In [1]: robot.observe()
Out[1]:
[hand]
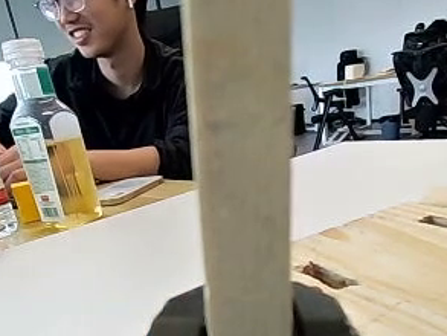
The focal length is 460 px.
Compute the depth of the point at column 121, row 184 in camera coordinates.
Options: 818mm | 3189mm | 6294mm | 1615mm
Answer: 818mm
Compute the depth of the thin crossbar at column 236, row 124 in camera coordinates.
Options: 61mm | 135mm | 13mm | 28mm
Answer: 61mm
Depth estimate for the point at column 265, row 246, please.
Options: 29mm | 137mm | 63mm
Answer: 63mm
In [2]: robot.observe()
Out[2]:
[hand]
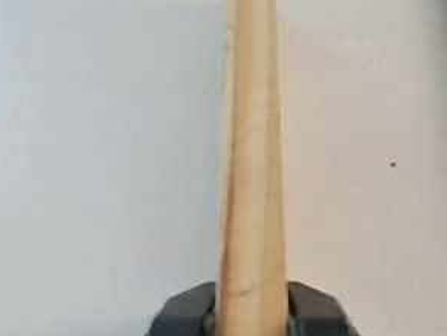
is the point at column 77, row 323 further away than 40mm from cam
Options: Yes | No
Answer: Yes
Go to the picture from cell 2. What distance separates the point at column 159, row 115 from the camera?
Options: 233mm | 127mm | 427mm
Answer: 127mm
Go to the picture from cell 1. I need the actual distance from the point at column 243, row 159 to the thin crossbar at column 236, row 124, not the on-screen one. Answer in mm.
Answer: 5mm
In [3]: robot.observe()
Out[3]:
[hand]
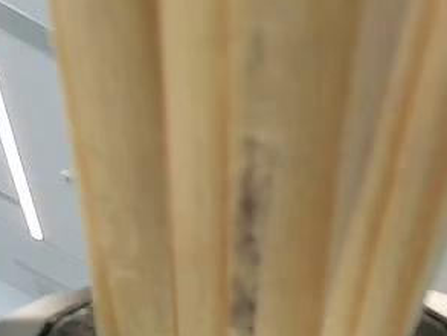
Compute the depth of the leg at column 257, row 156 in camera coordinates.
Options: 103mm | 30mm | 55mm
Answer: 55mm
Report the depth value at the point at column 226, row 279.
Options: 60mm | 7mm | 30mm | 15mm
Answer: 60mm
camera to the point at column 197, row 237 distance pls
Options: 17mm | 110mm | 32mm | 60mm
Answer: 60mm
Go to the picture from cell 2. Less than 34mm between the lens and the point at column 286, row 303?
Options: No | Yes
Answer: No
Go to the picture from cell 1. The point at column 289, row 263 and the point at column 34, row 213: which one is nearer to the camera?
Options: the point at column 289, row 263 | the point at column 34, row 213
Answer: the point at column 289, row 263
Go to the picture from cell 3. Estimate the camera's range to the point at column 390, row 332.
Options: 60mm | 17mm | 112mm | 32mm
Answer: 60mm
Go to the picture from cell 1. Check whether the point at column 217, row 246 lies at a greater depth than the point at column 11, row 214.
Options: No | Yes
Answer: No
